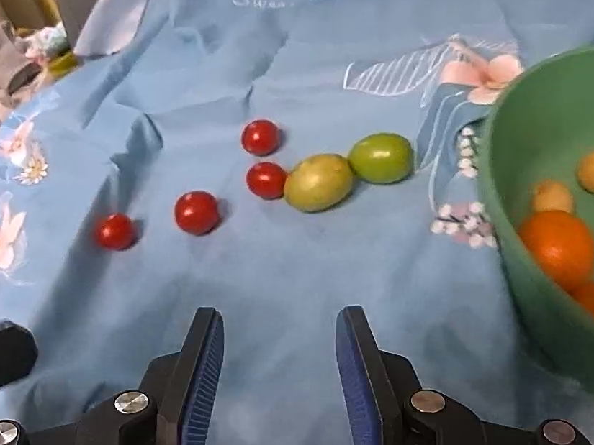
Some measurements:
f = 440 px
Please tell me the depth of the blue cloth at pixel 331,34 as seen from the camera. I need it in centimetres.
About 45 cm.
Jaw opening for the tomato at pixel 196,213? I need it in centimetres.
About 3 cm.
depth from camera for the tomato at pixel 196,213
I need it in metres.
About 0.30 m.
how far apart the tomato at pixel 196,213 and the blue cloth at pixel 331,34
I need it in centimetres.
About 27 cm.
